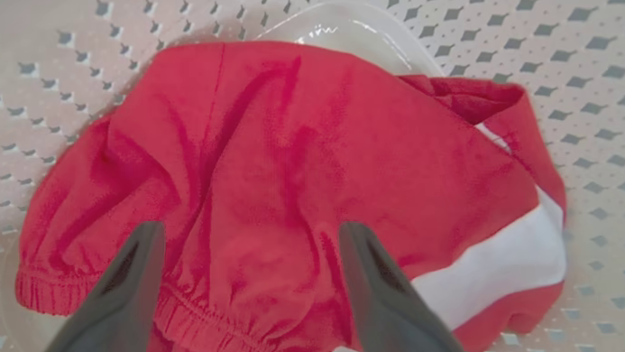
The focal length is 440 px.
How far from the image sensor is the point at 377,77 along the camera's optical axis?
16.5cm

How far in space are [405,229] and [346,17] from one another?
0.091 meters

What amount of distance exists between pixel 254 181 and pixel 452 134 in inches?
2.95

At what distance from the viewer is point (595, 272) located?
0.177m

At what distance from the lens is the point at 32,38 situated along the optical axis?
99mm

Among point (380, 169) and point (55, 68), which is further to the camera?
point (380, 169)

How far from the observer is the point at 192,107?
15.3cm

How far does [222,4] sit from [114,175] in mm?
71

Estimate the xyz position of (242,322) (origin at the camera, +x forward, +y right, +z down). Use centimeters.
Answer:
(14.8, -2.4, 4.9)

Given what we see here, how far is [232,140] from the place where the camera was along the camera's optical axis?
0.504ft

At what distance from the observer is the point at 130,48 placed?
0.445 ft

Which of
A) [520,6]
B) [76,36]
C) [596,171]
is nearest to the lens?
[76,36]

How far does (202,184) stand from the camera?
156 mm

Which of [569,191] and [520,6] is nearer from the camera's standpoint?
[520,6]

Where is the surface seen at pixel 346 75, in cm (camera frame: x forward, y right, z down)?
(16.3, 1.2, -3.6)

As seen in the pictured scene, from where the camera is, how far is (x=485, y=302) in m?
0.181

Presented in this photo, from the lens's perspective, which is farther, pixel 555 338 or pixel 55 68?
pixel 555 338

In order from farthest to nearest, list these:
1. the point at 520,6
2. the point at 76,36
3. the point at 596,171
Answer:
the point at 596,171 > the point at 520,6 > the point at 76,36

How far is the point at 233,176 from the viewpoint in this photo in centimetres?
15.2

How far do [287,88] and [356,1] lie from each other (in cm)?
5.0

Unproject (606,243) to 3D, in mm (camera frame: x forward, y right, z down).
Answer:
(172, 106, 25)

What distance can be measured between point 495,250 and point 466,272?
13 mm

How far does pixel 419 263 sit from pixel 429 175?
1.27 inches
